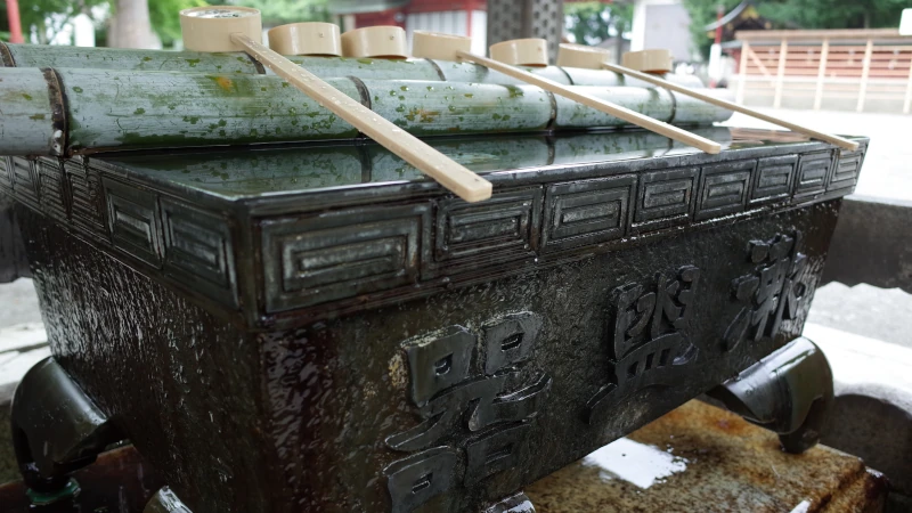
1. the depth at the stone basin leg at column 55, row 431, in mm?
I'd say 1016 mm.
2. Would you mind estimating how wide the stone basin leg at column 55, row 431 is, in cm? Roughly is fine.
I'd say 13 cm.
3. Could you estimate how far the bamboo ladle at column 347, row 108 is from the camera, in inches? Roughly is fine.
Roughly 29 in.
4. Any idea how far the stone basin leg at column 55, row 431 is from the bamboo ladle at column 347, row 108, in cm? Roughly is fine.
That's roughly 60 cm.
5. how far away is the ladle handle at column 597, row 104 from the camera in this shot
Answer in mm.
Close to 959 mm.
